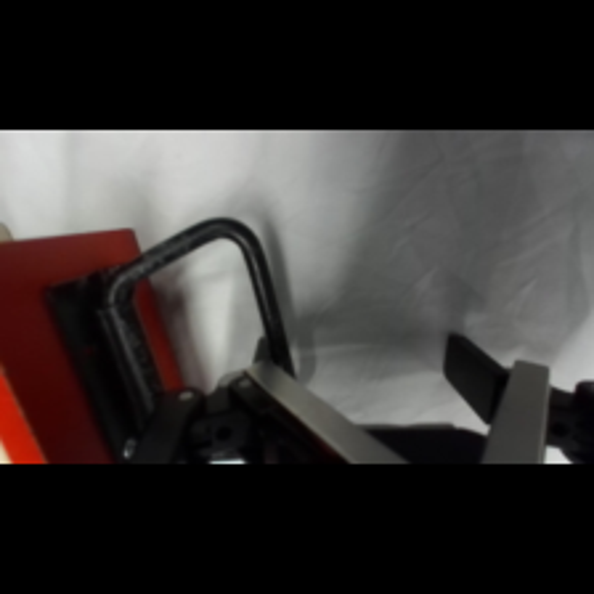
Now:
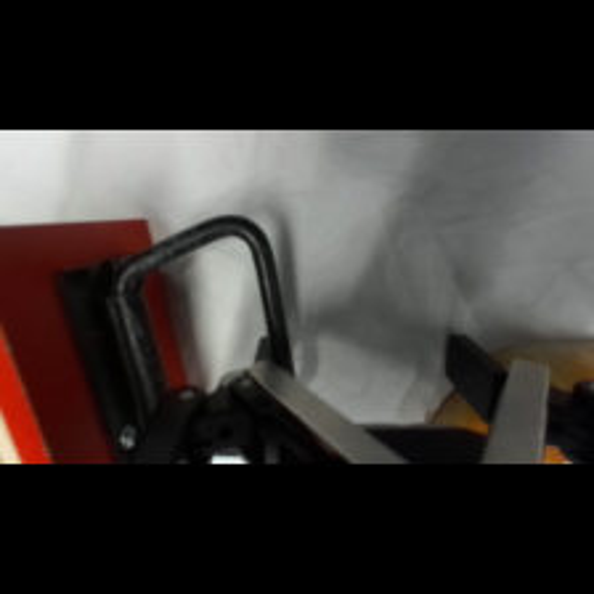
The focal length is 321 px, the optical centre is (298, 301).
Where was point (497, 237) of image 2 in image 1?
out of view
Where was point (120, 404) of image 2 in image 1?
moved
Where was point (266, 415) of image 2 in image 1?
on the gripper
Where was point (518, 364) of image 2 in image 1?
on the gripper
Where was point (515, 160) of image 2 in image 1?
out of view
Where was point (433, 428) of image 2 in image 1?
on the gripper
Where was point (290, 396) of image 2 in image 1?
on the gripper
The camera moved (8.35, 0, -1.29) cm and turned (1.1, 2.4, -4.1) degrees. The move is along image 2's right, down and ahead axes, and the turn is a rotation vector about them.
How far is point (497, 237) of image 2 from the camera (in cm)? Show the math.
In image 1: out of view, so can't triangulate
Depth by eye ~ 14.1 cm
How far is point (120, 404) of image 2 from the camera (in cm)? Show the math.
In image 1: it moved, so can't triangulate
Depth by eye ~ 12.0 cm
